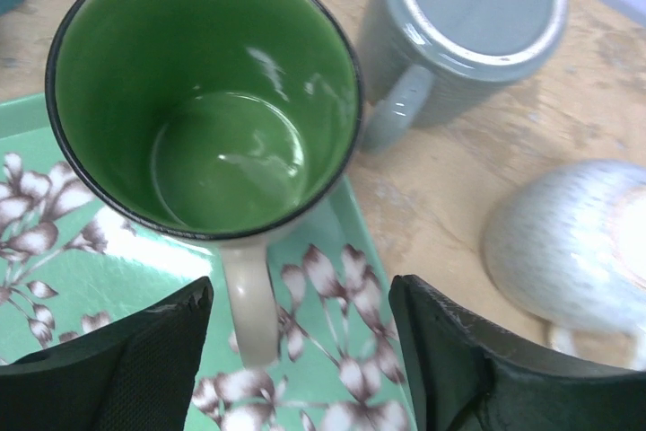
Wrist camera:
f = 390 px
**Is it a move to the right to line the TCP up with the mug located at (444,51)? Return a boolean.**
True

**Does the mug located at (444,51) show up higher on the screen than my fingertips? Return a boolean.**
True

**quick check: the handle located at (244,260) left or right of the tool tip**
Left

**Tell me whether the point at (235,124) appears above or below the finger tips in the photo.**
Above

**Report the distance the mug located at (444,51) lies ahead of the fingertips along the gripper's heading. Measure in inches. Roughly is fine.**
4 in

